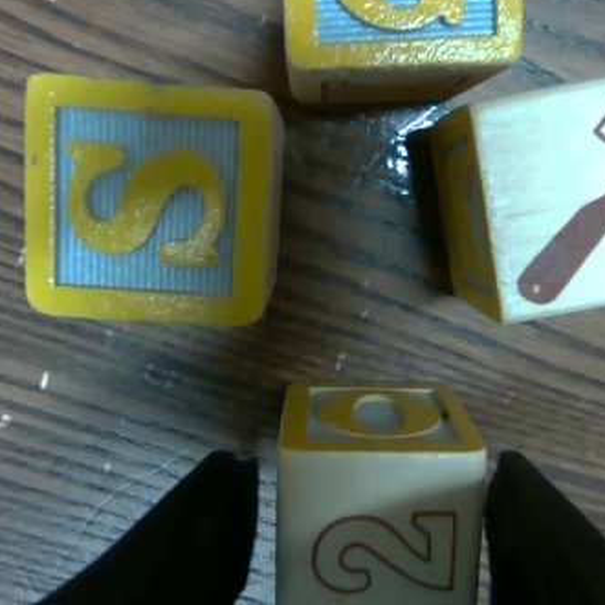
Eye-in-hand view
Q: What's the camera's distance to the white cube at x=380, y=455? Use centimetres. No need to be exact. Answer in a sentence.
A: From where the picture was taken, the white cube at x=380, y=455 is about 8 cm away.
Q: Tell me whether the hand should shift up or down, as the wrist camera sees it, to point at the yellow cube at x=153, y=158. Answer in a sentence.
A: To aim directly at the yellow cube at x=153, y=158, the end effector must shift, in its own camera frame, up.
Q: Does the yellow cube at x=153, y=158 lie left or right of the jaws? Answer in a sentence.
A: To grasp the yellow cube at x=153, y=158, the jaws have to slide left.
